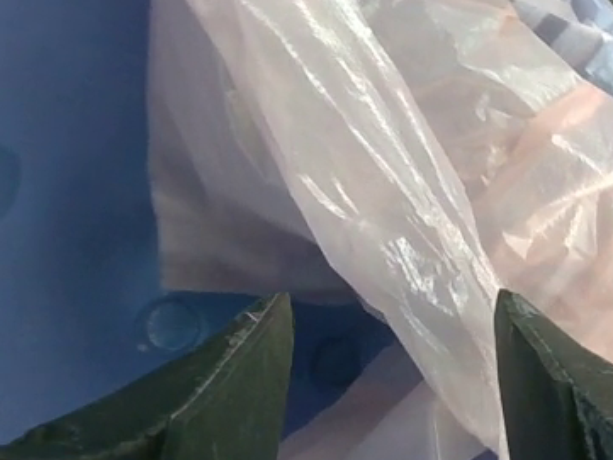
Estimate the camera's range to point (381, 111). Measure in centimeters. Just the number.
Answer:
14.6
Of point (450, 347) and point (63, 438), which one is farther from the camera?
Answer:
point (450, 347)
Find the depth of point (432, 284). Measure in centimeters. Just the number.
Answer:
14.5
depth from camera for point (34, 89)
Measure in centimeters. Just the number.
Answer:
27.1
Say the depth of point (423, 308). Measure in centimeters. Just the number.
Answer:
14.5
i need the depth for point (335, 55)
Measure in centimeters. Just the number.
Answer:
14.6
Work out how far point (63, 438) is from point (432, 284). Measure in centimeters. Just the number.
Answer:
8.9
